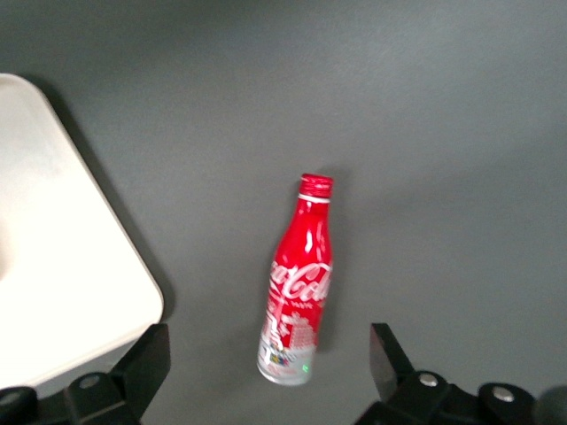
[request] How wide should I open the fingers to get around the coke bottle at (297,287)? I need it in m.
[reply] 0.050
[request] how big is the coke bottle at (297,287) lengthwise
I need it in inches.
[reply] 7.3
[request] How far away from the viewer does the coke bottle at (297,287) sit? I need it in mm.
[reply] 278
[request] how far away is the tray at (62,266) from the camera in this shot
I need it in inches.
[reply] 12.7
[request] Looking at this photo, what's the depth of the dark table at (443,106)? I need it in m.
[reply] 0.301
